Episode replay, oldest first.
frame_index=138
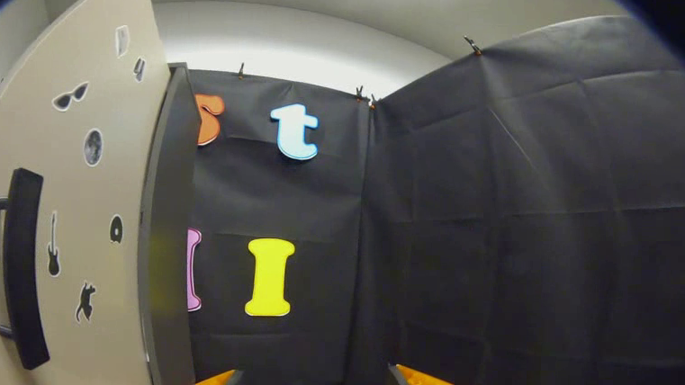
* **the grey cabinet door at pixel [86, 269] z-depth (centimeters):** 18.9
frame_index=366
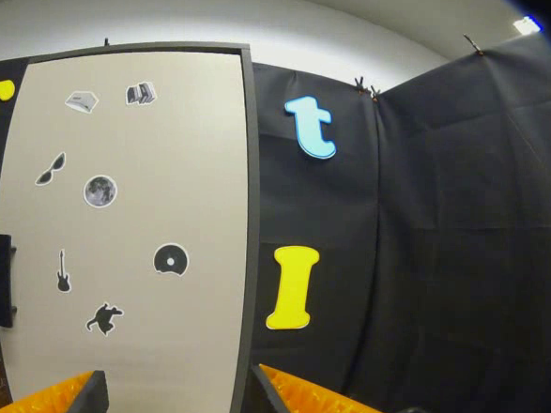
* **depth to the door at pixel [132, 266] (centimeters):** 31.6
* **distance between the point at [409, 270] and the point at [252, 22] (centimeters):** 123.2
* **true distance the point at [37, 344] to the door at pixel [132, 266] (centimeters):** 19.0
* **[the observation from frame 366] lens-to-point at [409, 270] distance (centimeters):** 90.2
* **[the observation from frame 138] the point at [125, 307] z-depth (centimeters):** 26.7
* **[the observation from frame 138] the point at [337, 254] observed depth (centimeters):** 99.5
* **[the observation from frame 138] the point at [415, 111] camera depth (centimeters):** 96.4
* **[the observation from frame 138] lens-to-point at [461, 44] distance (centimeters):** 177.2
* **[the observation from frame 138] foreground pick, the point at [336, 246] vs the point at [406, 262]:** point at [406, 262]
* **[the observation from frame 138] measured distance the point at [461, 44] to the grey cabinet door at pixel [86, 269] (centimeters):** 238.1
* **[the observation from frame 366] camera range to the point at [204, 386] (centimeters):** 32.1
